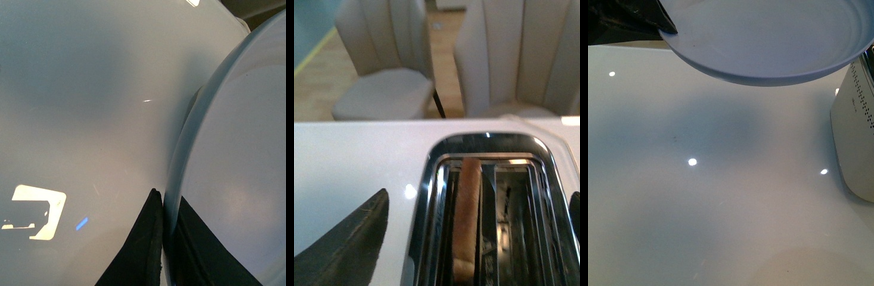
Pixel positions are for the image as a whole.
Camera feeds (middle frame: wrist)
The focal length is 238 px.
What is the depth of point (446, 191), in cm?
25.6
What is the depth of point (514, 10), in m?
0.824
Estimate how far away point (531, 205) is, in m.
0.245
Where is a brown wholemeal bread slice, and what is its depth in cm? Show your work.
Location: (467, 215)
Endpoints: (454, 220), (477, 221)
Span in the image = √((477 − 454)² + (221 − 220)²) = 23 px
True span ≈ 1.9 cm
Depth = focal length × true span / span in the image = 238 × 1.9 / 23 = 19.7 cm
